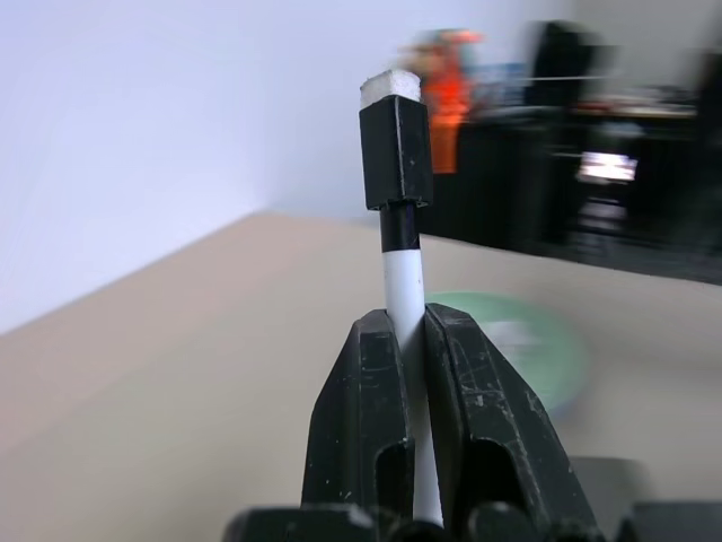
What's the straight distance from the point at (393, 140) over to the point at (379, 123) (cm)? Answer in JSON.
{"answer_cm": 0.6}
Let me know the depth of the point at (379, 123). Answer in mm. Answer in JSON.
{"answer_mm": 96}
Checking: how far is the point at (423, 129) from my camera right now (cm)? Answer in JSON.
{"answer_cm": 9.8}
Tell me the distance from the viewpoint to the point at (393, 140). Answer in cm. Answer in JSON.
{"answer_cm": 9.3}
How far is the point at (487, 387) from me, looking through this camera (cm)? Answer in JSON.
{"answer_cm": 6.8}
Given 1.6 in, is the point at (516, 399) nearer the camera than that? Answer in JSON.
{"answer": false}
